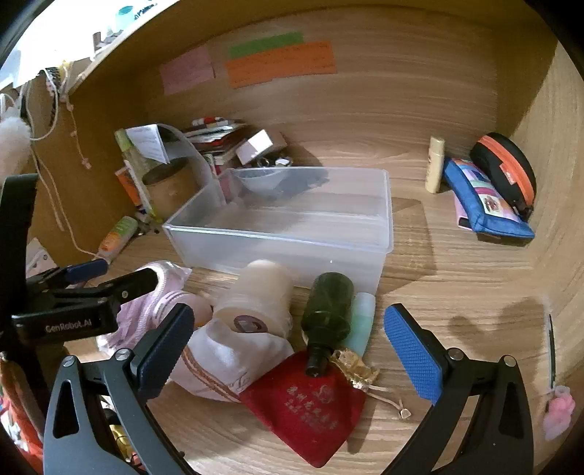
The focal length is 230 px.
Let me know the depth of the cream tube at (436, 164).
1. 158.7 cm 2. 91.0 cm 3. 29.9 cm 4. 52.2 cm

3.

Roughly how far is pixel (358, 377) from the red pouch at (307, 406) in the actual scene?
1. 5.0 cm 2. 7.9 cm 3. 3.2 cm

1.

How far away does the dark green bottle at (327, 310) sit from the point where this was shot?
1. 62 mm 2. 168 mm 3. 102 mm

2.

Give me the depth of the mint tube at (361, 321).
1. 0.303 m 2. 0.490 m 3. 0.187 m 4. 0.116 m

3.

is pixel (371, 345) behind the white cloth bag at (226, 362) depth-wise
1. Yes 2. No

1.

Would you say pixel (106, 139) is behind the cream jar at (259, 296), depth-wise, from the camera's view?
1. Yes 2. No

1.

